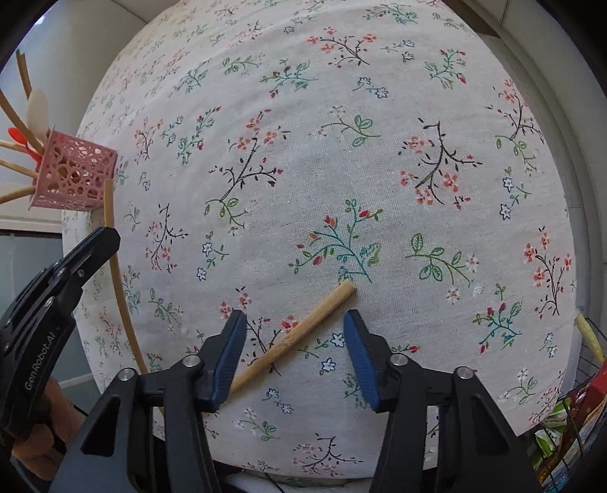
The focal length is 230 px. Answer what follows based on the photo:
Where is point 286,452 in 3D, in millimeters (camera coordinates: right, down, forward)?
(-7, 155, 136)

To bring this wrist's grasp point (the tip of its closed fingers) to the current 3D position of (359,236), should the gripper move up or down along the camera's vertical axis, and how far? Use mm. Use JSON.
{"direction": "up", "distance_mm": 47}

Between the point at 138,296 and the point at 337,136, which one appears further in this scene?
the point at 138,296

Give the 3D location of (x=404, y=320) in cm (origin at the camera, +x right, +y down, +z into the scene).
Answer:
(5.9, 3.5, 11.5)

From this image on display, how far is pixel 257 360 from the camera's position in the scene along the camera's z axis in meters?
0.141

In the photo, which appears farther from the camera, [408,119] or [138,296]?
[138,296]

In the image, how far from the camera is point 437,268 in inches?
4.30

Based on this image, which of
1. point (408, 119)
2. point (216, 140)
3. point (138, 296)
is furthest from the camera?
point (138, 296)

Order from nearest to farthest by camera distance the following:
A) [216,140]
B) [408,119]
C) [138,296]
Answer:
1. [408,119]
2. [216,140]
3. [138,296]

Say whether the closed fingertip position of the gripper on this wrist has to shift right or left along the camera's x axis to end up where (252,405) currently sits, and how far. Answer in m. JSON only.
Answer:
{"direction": "left", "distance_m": 0.033}

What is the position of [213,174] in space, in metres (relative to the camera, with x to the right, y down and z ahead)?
(-0.059, -0.058, 0.151)

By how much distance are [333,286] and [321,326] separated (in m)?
0.024

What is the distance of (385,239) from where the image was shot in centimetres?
11.8

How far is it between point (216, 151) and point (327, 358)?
0.520 ft

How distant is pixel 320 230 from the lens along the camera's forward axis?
129 mm

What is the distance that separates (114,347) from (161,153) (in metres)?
0.226

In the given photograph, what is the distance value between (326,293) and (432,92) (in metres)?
0.148

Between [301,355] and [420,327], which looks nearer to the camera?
[420,327]

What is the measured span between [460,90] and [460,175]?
6.6 centimetres

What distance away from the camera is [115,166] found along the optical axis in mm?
197

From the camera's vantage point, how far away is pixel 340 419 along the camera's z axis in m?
0.125

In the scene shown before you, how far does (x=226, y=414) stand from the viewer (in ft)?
0.496

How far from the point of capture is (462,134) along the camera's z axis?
10.0 cm

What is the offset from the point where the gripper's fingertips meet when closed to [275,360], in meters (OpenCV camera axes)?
(-0.014, 0.029, 0.007)

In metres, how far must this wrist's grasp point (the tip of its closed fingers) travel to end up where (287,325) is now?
0.010

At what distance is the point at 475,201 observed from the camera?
10.0cm

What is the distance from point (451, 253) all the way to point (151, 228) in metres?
0.220
